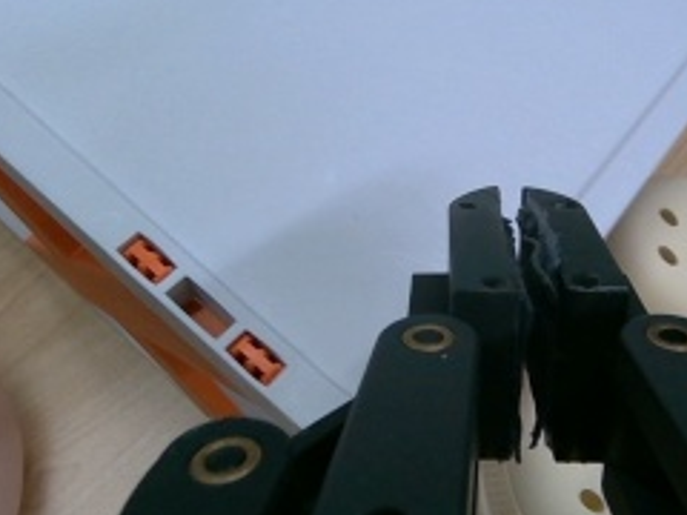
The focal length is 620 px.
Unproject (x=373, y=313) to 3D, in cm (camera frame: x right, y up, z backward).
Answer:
(0.6, -1.0, -11.6)

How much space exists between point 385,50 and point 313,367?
74 millimetres

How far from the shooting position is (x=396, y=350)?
7.1 cm

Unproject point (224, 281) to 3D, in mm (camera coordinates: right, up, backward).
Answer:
(-20, -4, -116)

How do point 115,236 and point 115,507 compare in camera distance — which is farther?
point 115,507

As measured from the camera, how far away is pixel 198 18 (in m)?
0.139

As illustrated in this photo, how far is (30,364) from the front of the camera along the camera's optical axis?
0.281 metres

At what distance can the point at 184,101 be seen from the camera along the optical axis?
0.131m

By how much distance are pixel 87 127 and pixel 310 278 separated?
0.052 m

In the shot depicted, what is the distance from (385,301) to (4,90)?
82 millimetres

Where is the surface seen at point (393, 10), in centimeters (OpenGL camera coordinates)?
(1.2, 5.9, -14.5)

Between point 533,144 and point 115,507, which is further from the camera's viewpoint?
point 115,507

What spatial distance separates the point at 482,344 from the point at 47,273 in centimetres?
26.2

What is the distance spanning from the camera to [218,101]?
13.2 centimetres

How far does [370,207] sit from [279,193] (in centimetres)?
1.8

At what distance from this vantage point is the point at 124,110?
12.9 centimetres

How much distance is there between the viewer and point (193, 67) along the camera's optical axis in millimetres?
134

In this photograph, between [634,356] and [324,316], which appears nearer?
[634,356]

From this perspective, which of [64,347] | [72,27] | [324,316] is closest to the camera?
[324,316]

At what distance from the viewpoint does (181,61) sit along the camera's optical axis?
0.135 meters

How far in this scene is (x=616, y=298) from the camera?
0.073 metres

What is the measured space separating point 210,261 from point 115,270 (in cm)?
1.7

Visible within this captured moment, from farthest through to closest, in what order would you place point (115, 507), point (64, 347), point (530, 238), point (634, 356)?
point (64, 347) > point (115, 507) > point (530, 238) > point (634, 356)
